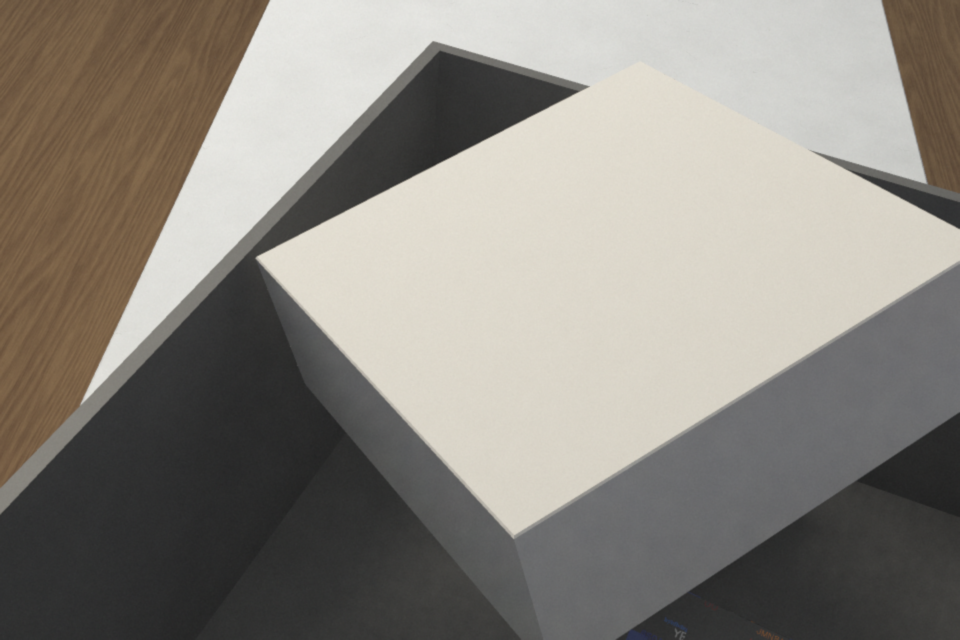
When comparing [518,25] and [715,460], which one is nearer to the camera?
[715,460]

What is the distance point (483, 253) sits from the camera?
1.962 feet

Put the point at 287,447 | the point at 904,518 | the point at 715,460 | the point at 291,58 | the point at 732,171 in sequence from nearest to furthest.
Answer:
the point at 715,460 → the point at 732,171 → the point at 287,447 → the point at 904,518 → the point at 291,58

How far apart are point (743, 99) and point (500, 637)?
62.4 cm

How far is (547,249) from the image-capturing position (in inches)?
23.24

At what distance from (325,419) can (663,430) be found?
0.356 metres

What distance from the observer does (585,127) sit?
2.168 ft

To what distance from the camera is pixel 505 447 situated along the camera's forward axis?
19.71 inches

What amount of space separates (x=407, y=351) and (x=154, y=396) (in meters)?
0.120

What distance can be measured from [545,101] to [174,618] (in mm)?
350

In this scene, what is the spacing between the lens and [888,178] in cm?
72.4

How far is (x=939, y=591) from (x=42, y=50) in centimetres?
238.2

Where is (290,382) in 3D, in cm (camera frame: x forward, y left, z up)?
(73.7, 10.3, -3.4)

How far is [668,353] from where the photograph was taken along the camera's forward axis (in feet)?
1.711

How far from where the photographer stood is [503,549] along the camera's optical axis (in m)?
0.487

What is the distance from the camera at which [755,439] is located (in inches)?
20.12

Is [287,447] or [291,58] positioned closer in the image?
[287,447]

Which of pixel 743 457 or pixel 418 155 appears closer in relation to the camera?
pixel 743 457

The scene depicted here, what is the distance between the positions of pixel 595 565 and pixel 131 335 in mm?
502

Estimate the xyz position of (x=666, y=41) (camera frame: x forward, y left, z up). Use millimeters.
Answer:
(1264, -174, 259)

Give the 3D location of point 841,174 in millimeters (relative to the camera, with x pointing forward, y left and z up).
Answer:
(587, -156, 63)

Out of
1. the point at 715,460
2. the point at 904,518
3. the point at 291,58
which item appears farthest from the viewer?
the point at 291,58

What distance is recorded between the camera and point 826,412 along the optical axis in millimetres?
527
